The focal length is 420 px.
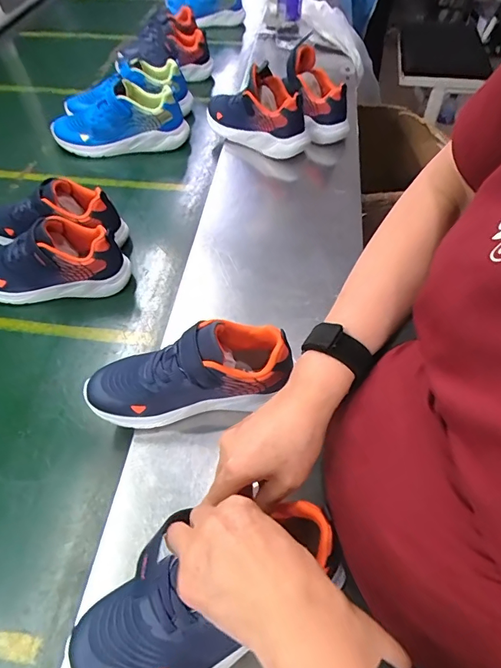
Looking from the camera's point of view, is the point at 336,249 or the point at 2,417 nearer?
the point at 2,417

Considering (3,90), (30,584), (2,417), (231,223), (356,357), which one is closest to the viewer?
(356,357)

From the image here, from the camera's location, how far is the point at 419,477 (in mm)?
243

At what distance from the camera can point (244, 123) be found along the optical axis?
807 millimetres

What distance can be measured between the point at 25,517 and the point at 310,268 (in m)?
0.48

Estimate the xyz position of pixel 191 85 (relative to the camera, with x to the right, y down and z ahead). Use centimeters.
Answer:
(-14.4, -60.3, 102.1)

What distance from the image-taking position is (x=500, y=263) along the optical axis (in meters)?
0.20

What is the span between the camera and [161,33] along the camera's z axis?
3.357 feet

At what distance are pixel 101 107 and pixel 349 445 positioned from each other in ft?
2.79

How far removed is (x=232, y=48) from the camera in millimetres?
1317

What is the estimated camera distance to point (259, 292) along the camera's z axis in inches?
23.80

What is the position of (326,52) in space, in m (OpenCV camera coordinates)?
(0.201, -0.744, 1.109)

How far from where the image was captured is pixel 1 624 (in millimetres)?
400

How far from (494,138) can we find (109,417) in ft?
1.40

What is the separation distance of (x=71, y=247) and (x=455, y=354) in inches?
22.92

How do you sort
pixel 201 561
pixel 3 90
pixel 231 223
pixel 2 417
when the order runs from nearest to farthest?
pixel 201 561, pixel 2 417, pixel 231 223, pixel 3 90

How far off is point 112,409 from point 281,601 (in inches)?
11.58

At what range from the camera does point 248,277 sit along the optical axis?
2.036 feet

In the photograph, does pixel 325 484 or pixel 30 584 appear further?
pixel 30 584

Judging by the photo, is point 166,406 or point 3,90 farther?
point 3,90

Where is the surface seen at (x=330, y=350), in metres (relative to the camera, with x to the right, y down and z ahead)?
(0.060, 0.012, 0.314)

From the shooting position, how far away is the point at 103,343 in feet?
1.95

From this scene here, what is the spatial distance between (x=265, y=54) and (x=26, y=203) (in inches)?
31.35
